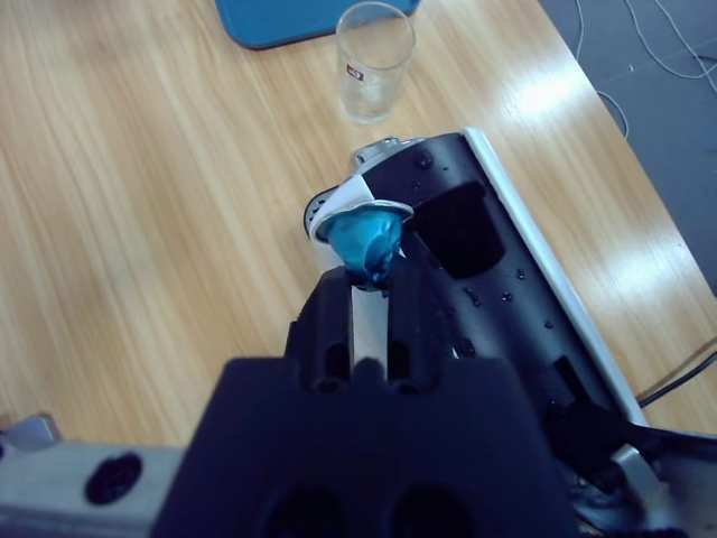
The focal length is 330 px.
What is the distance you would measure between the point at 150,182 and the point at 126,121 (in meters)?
0.07

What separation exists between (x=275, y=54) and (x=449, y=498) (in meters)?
0.45

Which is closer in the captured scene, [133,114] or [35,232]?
[35,232]

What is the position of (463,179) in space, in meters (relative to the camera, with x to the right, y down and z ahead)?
(0.040, -0.044, 0.138)

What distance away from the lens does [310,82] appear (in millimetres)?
372

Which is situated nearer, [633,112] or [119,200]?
[119,200]

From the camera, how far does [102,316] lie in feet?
1.03

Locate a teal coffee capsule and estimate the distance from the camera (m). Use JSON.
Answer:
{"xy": [364, 240], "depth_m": 0.110}

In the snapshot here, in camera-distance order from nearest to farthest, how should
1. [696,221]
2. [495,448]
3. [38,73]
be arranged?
[495,448]
[38,73]
[696,221]

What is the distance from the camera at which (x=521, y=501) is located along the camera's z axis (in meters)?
0.04

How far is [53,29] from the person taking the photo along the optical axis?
1.141 ft

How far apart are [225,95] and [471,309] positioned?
36.8 cm

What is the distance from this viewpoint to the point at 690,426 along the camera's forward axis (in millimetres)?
363

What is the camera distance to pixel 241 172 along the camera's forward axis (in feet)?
1.14

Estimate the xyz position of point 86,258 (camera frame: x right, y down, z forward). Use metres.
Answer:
(-0.272, -0.025, 0.319)

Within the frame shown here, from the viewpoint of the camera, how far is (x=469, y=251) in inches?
5.26

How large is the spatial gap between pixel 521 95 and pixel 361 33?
0.20 metres

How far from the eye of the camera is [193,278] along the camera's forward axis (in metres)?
0.33
